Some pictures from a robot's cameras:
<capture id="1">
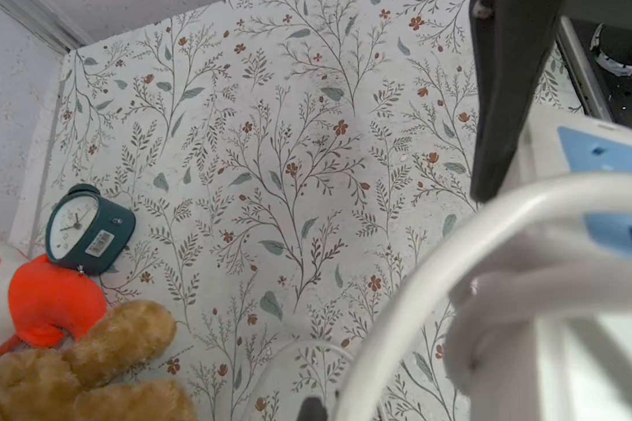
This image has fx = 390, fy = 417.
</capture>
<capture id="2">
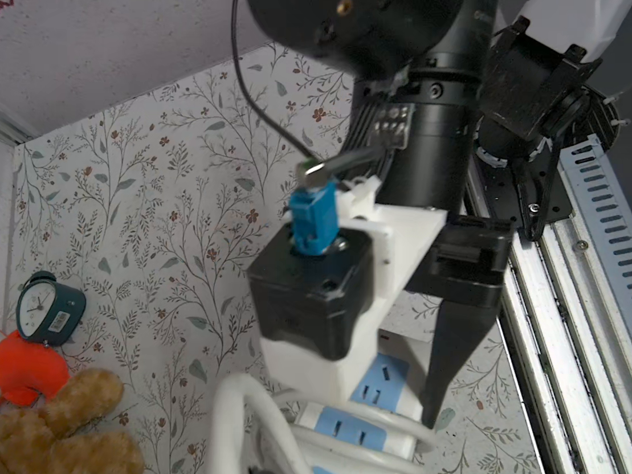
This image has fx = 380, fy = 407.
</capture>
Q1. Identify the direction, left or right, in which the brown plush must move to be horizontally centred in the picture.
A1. right

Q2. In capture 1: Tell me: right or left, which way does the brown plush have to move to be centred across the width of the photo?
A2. right

